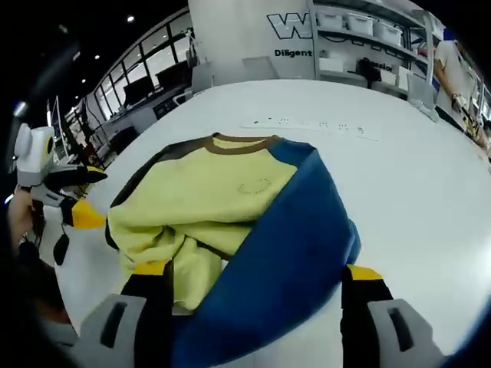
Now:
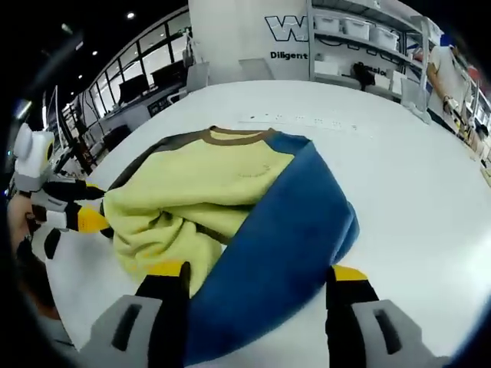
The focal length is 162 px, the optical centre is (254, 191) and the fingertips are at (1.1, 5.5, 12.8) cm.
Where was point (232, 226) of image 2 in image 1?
[233, 244]
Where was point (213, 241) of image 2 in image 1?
[215, 257]
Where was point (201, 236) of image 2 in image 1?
[202, 252]
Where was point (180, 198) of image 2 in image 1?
[182, 214]
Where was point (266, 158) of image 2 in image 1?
[269, 169]
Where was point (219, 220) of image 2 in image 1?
[220, 238]
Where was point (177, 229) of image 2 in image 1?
[179, 246]
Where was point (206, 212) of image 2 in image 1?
[208, 230]
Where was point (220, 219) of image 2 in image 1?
[222, 237]
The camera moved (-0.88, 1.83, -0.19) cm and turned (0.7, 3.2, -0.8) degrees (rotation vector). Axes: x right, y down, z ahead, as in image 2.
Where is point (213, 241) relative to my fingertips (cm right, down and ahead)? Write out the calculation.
Match in image 1: (215, 257)
Lens distortion: too large to triangulate
Depth ≈ 14.2 cm
Right of the camera ≈ -3.8 cm
Down from the camera ≈ 4.6 cm
From the fingertips = (right, down, depth) − fingertips = (-3.8, 4.6, 14.2) − (1.1, 5.5, 12.8) = (-4.9, -0.9, 1.4) cm
Would closing now pinch that exact spot? maybe
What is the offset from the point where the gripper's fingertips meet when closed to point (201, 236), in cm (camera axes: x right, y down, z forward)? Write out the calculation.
Match in image 1: (202, 252)
Lens distortion: too large to triangulate
Depth ≈ 14.0 cm
Right of the camera ≈ -4.9 cm
Down from the camera ≈ 4.2 cm
From the fingertips = (right, down, depth) − fingertips = (-4.9, 4.2, 14.0) − (1.1, 5.5, 12.8) = (-6.0, -1.3, 1.2) cm
Would closing now pinch that exact spot? no
